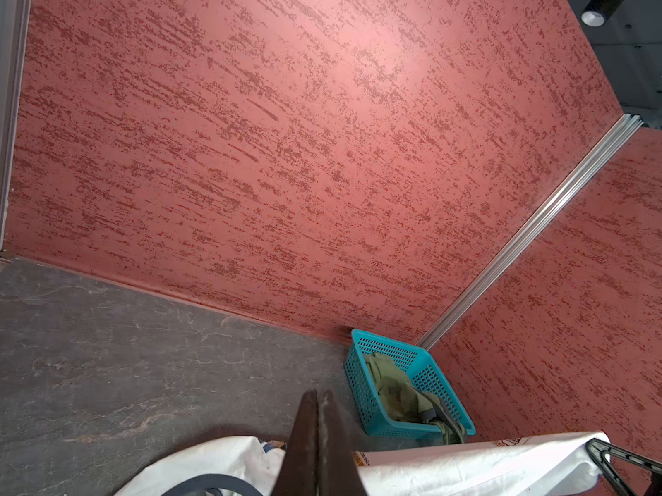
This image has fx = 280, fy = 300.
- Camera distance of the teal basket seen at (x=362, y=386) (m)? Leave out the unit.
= 0.720
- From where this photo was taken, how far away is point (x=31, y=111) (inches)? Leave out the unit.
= 17.3
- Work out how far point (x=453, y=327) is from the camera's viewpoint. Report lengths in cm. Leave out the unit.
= 100.7
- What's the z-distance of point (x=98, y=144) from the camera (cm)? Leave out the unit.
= 48.6
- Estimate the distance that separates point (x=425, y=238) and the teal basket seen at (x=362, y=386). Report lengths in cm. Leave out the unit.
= 41.0
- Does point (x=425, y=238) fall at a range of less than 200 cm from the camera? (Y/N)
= Y
